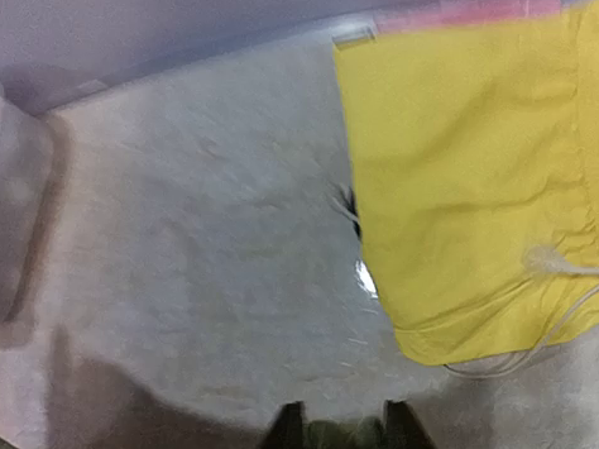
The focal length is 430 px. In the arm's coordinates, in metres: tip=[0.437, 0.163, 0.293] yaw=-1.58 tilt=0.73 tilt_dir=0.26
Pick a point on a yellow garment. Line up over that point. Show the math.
Yellow garment: pixel (504, 138)
Where the gripper would land: (412, 346)
Error right in the image ≈ 0.078 m
Error up in the image ≈ 0.145 m
Image right, in the arm's axes = (cos(yaw), sin(yaw)) = (cos(-1.58), sin(-1.58)) = (-0.009, -1.000)
Image up, in the arm's axes = (-sin(yaw), cos(yaw)) = (1.000, -0.009)
Move = error right × image right + error up × image up = 0.078 × (-0.009, -1.000) + 0.145 × (1.000, -0.009) = (0.144, -0.079) m
New position = tip + move = (0.437, 0.163) + (0.144, -0.079) = (0.581, 0.084) m
Distance to move = √(0.144² + (-0.079)²) = 0.164 m
Already lined up (within 0.02 m)? 0.164 ≥ 0.02, so no
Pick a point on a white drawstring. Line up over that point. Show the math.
White drawstring: pixel (544, 258)
Where the gripper would land: (412, 346)
Error right in the image ≈ 0.096 m
Error up in the image ≈ 0.056 m
Image right, in the arm's axes = (cos(yaw), sin(yaw)) = (cos(-1.58), sin(-1.58)) = (-0.009, -1.000)
Image up, in the arm's axes = (-sin(yaw), cos(yaw)) = (1.000, -0.009)
Move = error right × image right + error up × image up = 0.096 × (-0.009, -1.000) + 0.056 × (1.000, -0.009) = (0.055, -0.097) m
New position = tip + move = (0.437, 0.163) + (0.055, -0.097) = (0.492, 0.066) m
Distance to move = √(0.055² + (-0.097)²) = 0.112 m
Already lined up (within 0.02 m)? 0.112 ≥ 0.02, so no
